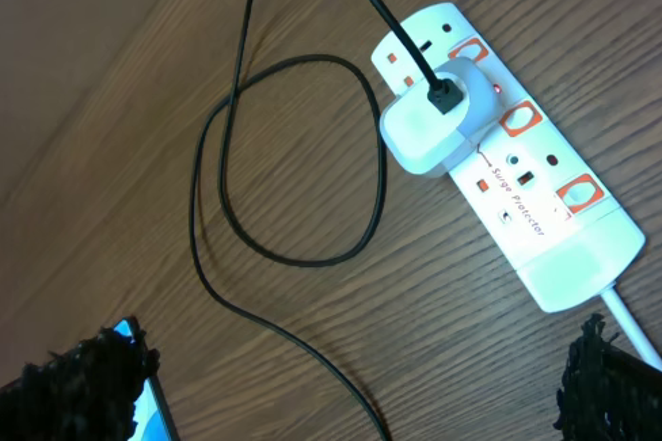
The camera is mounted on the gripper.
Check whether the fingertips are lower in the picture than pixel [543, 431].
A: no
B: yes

A: no

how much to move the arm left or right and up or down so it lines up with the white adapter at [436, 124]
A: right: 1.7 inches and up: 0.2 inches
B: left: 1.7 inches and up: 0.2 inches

A: right: 1.7 inches and up: 0.2 inches

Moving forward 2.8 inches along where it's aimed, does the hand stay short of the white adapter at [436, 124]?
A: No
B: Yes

B: Yes

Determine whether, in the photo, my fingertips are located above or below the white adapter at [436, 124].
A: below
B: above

A: below

